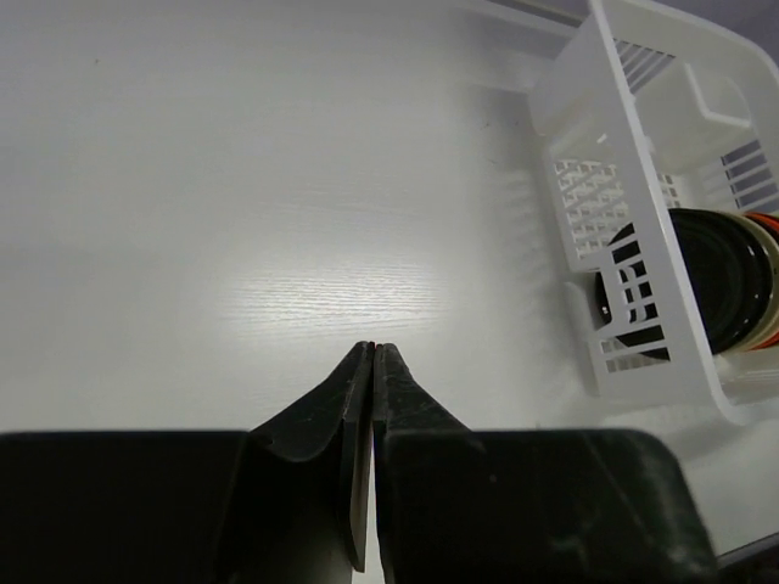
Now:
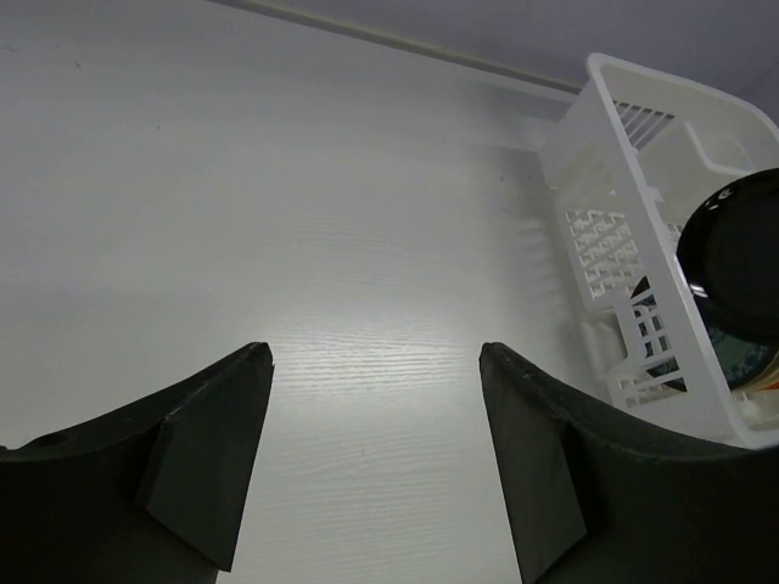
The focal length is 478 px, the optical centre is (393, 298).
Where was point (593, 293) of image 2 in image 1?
[579, 253]
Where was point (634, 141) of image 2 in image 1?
[631, 83]
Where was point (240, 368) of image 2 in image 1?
on the gripper
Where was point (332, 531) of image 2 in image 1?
hidden
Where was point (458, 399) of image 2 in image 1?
[436, 367]
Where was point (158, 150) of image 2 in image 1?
[97, 88]
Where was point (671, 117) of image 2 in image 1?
[671, 57]
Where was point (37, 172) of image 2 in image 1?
out of view
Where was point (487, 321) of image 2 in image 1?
[468, 281]
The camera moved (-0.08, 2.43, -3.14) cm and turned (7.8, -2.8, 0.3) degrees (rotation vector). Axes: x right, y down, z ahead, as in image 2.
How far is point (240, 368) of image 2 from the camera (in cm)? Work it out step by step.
Same point in image 1: it moves with the camera, so can't triangulate
Estimated depth ~ 12.1 cm
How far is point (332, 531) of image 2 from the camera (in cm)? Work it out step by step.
Same point in image 1: hidden, so can't triangulate
Estimated depth ~ 35.8 cm
